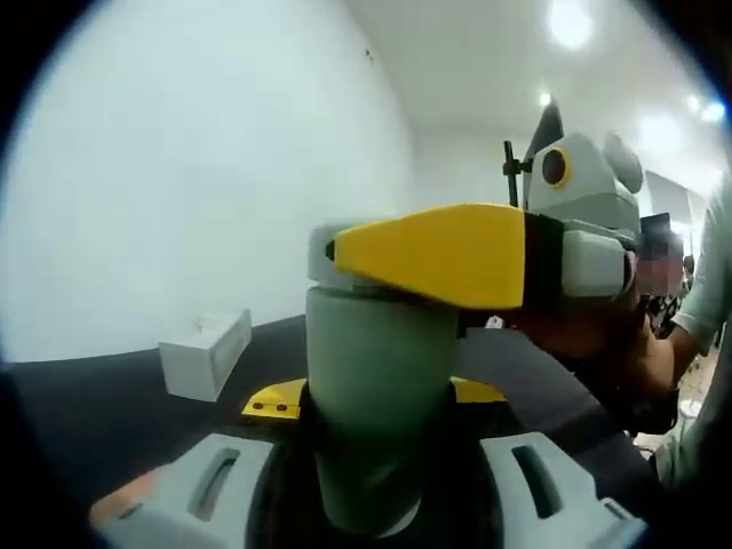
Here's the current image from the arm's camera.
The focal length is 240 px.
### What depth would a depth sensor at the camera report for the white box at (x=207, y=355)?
19.6 cm

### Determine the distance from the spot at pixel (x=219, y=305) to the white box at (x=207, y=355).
30.6 cm

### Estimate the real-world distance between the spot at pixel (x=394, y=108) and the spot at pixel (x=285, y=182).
151.7 cm

